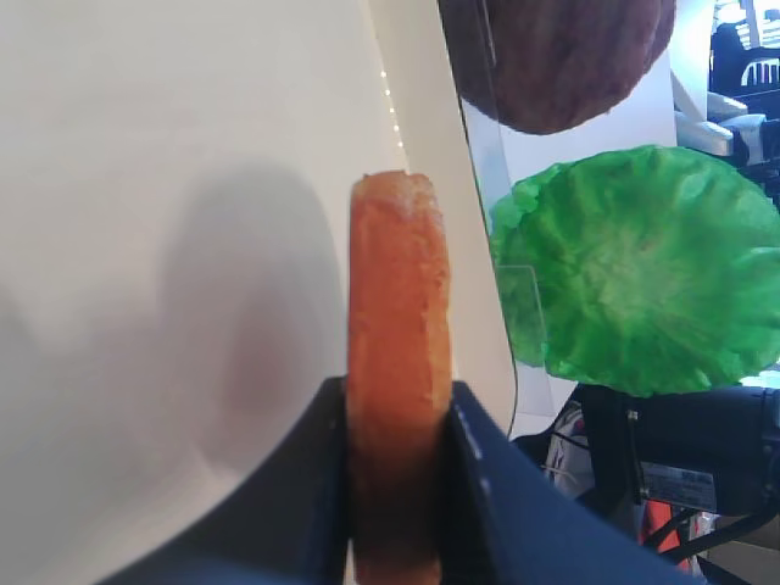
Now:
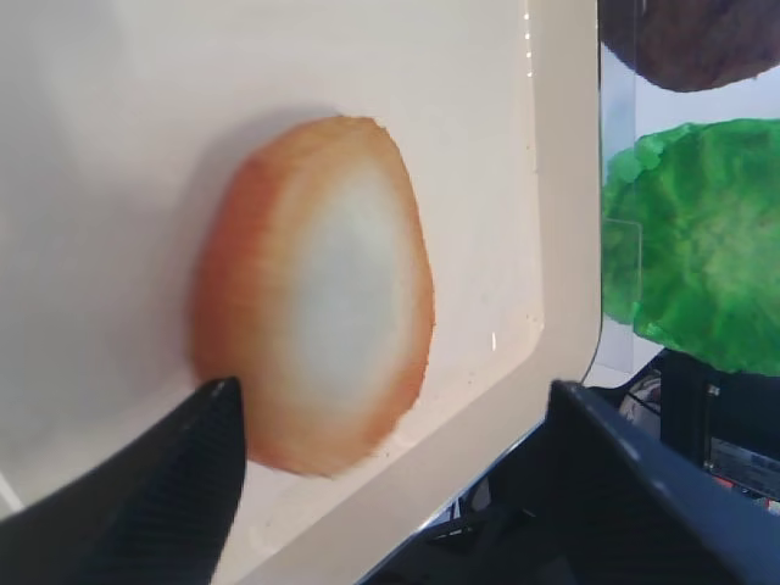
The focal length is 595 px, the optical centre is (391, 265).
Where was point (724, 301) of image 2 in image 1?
[625, 328]
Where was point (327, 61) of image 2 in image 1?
[174, 145]
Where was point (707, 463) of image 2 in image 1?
[642, 489]
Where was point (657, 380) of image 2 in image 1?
[578, 412]
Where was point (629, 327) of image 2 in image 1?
[542, 368]
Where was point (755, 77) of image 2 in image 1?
[607, 111]
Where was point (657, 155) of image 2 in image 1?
[534, 197]
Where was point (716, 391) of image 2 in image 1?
[634, 415]
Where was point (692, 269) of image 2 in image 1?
[589, 302]
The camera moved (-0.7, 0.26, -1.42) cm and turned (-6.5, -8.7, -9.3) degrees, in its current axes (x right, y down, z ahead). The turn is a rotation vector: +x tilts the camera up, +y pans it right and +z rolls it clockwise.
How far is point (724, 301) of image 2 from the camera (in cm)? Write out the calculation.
Same point in image 1: (625, 328)
Lens distortion: small
Corrected for the turn = (625, 328) rotated by (6.5, 8.7, 9.3) degrees = (725, 310)
Parallax in y = 310 - 301 = 9 px, too small to triangulate
Estimated depth ≈ 27.5 cm
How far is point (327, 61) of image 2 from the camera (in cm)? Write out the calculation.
Same point in image 1: (174, 145)
Lens distortion: small
Corrected for the turn = (174, 145) rotated by (6.5, 8.7, 9.3) degrees = (293, 53)
Parallax in x = 293 - 327 = -34 px
Pixels from centre = 293 - 391 = -98 px
Depth = (focal length × move right - pixels from centre × move ahead) / parallax = (595 × (-0.7) - (-98) × (-1.42)) / (-34) = (-416.5 - 139.16) / (-34) = -555.66 / (-34) = 16.3 cm
